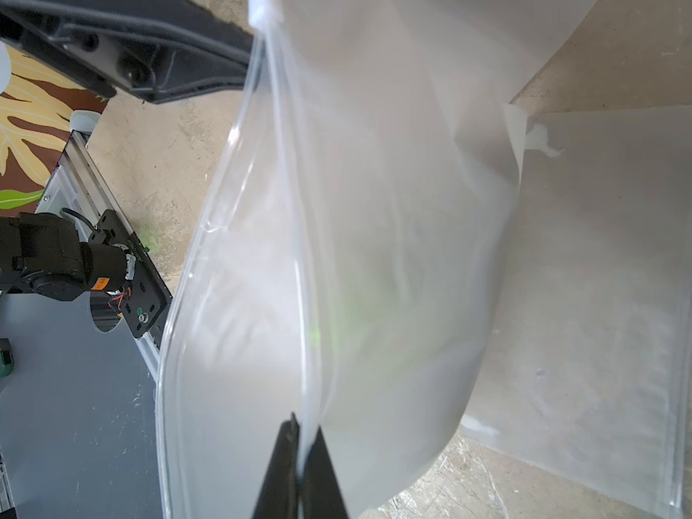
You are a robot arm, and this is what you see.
[request] Tell me how far it is between the surface at (246, 513) and the surface at (56, 147). In inches, please.
[reply] 25.8
[request] Tell me the distance from the viewpoint to the surface at (174, 247). In inches, please.
[reply] 16.7
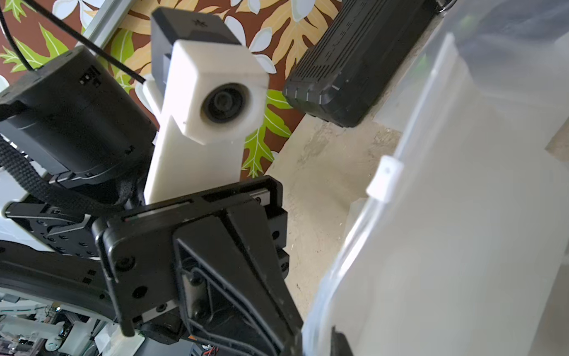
[request] Tell me how far it is between the surface at (35, 262) and the surface at (231, 235). In inches, please.
[reply] 13.9
[request] Tell me the distance from the viewpoint to the surface at (1, 193). In inches, please.
[reply] 9.6
